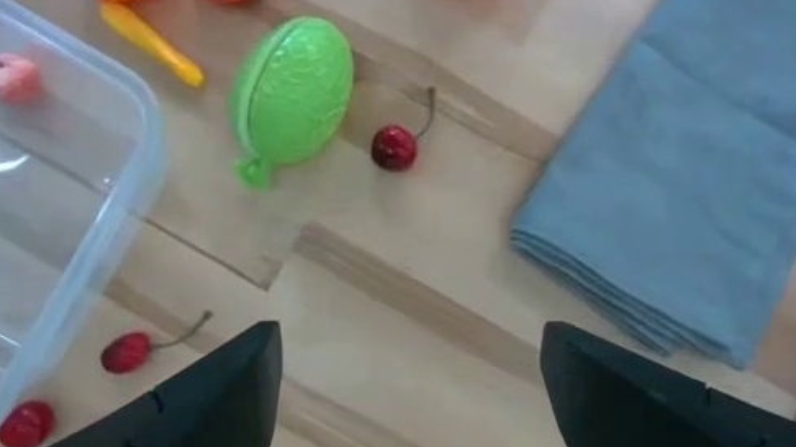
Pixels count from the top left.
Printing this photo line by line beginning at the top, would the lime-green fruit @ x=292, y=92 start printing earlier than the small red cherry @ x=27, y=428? yes
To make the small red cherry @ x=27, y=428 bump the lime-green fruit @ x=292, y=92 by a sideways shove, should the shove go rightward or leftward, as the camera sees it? rightward
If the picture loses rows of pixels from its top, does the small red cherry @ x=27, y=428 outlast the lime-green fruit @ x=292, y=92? yes
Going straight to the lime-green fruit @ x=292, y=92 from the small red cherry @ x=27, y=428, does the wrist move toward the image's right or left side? right
